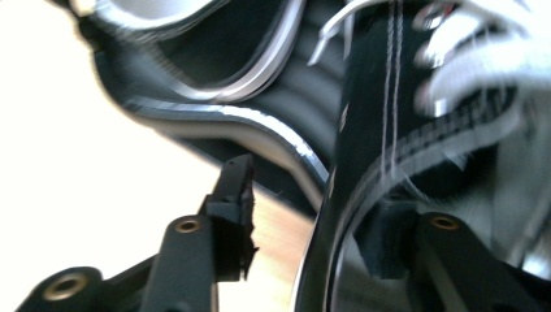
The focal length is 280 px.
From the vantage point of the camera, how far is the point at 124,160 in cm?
26.9

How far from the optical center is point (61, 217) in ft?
0.819

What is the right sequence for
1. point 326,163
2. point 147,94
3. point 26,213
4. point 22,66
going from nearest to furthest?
point 326,163 → point 147,94 → point 26,213 → point 22,66

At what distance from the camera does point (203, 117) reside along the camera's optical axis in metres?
0.166

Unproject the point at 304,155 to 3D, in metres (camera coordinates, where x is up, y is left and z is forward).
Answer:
(0.000, -0.016, 0.154)

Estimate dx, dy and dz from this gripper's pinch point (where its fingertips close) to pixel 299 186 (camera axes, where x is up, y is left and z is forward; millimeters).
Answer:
(-21, -13, 141)

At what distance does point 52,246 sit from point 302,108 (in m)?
0.245

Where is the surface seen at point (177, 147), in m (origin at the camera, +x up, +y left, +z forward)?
(0.008, 0.094, 0.273)

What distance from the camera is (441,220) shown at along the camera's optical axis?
0.234 ft

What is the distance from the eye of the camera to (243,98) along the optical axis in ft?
0.539

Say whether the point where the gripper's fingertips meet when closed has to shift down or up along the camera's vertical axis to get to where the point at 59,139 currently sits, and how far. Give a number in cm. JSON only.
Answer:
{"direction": "up", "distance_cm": 2.2}

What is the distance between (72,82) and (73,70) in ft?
0.049

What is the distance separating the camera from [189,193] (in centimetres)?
25.8

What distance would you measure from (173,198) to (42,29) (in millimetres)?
263

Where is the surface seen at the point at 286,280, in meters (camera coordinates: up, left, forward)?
(-0.103, -0.010, 0.233)

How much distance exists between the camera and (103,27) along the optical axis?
17.0 cm

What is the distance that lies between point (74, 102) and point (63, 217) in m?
0.120

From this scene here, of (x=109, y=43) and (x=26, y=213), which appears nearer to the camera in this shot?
(x=109, y=43)

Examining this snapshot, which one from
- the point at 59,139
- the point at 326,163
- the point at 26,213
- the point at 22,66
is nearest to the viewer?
the point at 326,163

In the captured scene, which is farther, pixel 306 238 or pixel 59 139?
pixel 59 139

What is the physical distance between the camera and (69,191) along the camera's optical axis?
0.258 metres

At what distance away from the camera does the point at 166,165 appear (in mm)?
266

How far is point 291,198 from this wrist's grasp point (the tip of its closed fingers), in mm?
141

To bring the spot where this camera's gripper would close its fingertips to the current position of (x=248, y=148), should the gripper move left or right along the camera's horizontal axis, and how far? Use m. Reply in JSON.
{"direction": "left", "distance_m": 0.033}

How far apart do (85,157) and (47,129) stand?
0.054 metres

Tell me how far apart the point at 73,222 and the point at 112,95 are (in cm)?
14.5
